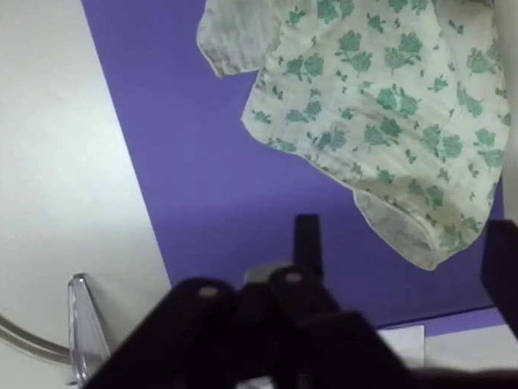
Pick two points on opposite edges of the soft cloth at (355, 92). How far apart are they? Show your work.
True span ≈ 16.0 cm
Edge pixels: (250, 92), (507, 92)
Span in the image = 507 - 250 = 257 px
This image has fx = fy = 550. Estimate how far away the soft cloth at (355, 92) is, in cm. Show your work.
Depth = focal length · true span / span in the image = 550 · 16.0 / 257 = 34.2 cm
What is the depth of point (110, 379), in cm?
9.1
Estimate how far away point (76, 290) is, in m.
0.422
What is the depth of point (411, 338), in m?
0.450
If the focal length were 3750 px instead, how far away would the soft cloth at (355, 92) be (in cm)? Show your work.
Depth = focal length · true span / span in the image = 3750 · 16.0 / 257 = 233.5 cm
